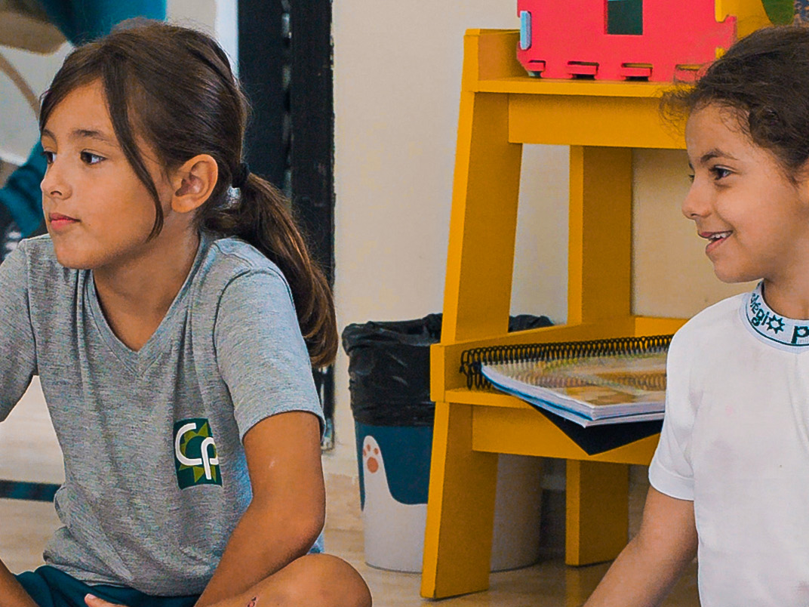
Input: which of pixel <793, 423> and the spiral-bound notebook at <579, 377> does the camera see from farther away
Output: The spiral-bound notebook at <579, 377>
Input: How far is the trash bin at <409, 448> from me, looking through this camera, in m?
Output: ~2.907 m
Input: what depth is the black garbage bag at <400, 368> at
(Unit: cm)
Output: ~287.8 cm
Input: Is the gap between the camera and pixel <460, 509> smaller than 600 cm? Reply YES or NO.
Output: YES
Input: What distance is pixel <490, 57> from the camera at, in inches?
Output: ~108.4 in
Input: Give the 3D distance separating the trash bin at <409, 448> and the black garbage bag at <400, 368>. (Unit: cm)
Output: ~10.0 cm
